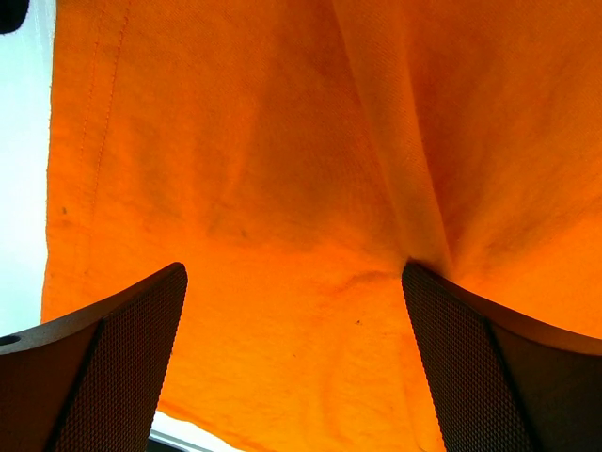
is the spot at pixel column 354, row 47 nearer to camera compared to the spot at pixel column 368, row 163
yes
Depth of the spot at pixel column 540, row 289 from the viewer? Reply in plain English.
From where the picture was taken, the spot at pixel column 540, row 289 is about 5.5 inches away.
What's the depth of the spot at pixel column 530, row 134 in this frame? Reply in plain English.
From the lens, the spot at pixel column 530, row 134 is about 4.2 inches away.
From the camera's point of view, which is nearer: the spot at pixel column 525, row 222 or the spot at pixel column 56, row 186? Reply in plain English.
Looking at the spot at pixel column 525, row 222 and the spot at pixel column 56, row 186, the camera sits closer to the spot at pixel column 525, row 222.
How far away does the spot at pixel column 213, row 250 sit from the point where this was shot? Reply in plain English.
From the look of it, the spot at pixel column 213, row 250 is 6.4 inches from the camera.
In the actual world, the spot at pixel column 213, row 250 is how far from the spot at pixel column 530, row 134? Reply in plain English.
The estimated distance from the spot at pixel column 530, row 134 to the spot at pixel column 213, row 250 is 4.9 inches.
